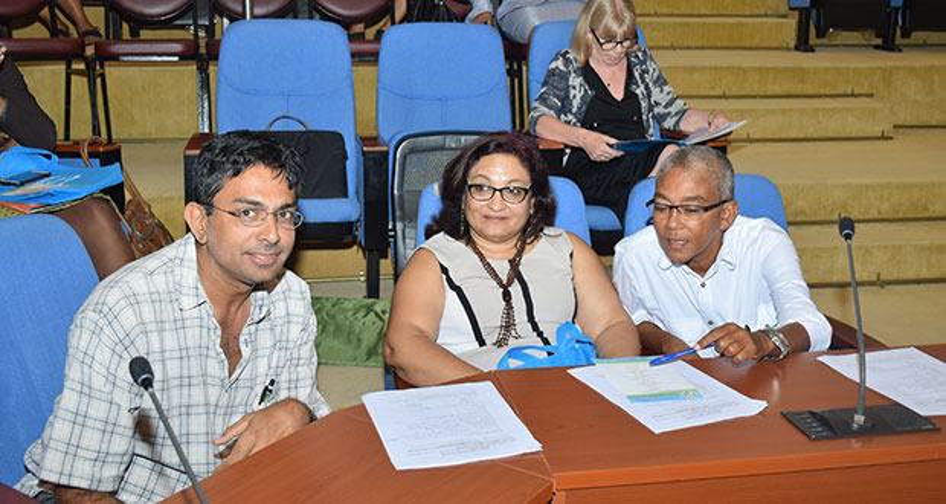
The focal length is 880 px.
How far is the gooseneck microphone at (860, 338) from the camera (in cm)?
152.1
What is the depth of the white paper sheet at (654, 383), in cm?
167.5
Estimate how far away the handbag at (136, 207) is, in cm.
248.6
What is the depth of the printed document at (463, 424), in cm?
145.3
